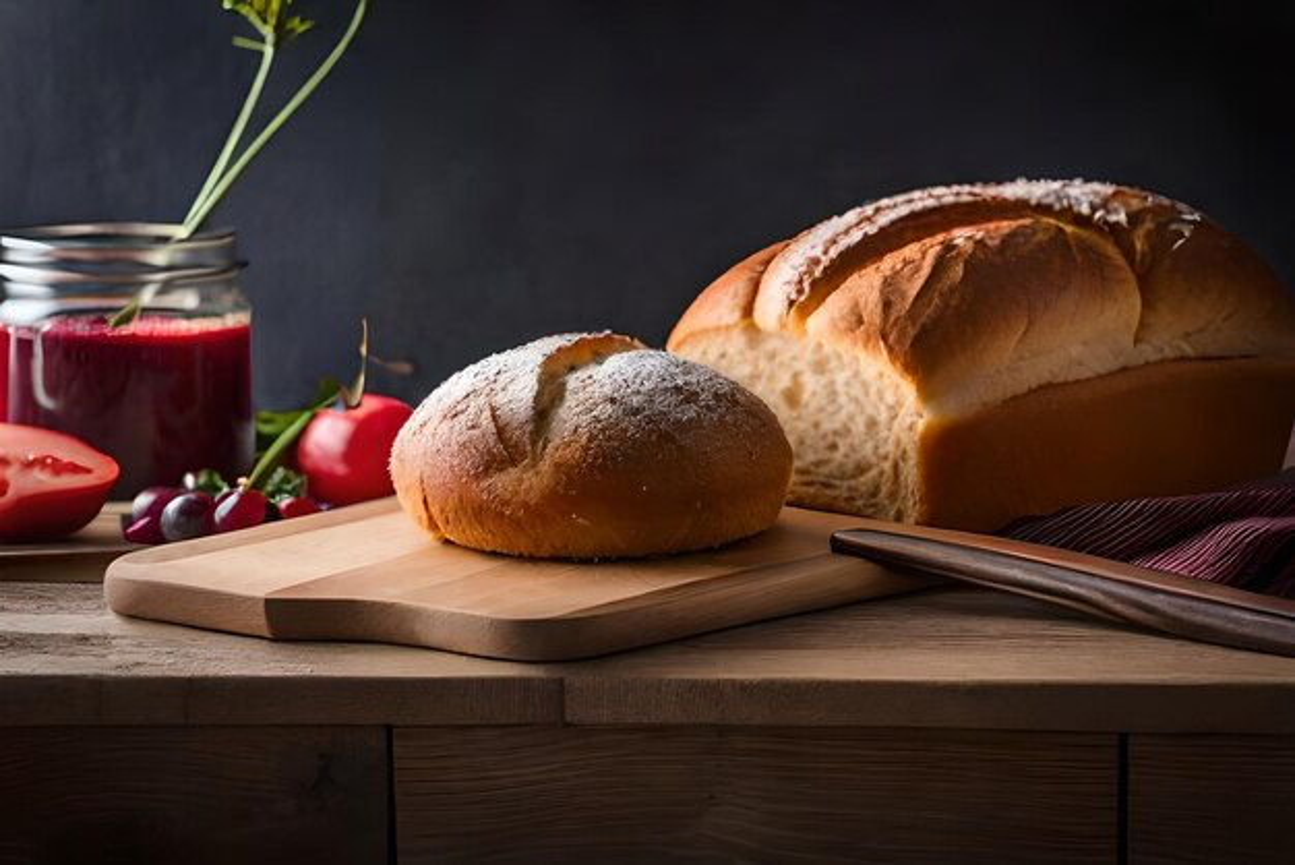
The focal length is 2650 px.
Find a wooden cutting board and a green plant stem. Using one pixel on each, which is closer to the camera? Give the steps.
Wooden cutting board: at (483, 586), depth ≈ 86.9 cm
Green plant stem: at (236, 127), depth ≈ 111.4 cm
Compare the depths: 86.9 < 111.4
Answer: wooden cutting board
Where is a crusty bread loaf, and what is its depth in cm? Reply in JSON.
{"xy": [590, 454], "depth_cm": 89.0}
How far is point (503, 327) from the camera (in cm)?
125.3
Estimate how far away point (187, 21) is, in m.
1.241
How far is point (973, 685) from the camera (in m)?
0.810
